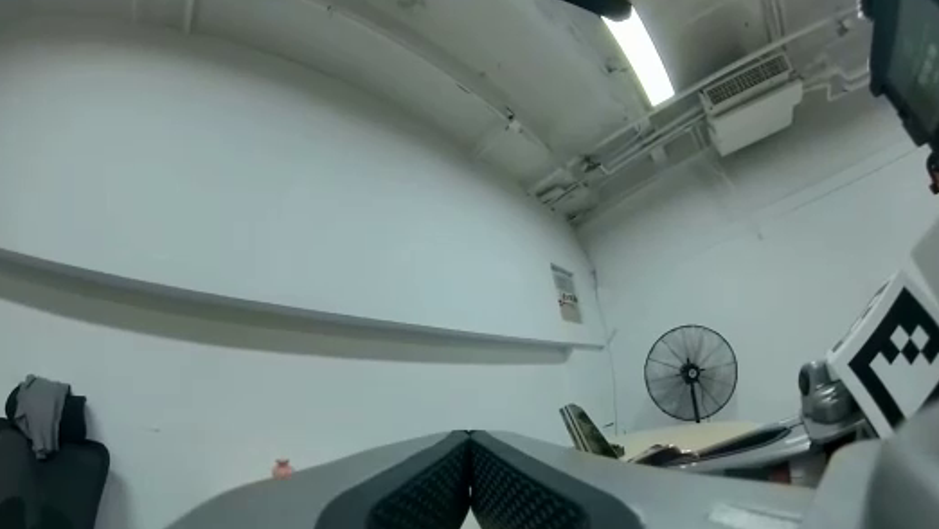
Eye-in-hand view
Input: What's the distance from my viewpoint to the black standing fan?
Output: 1.894m.
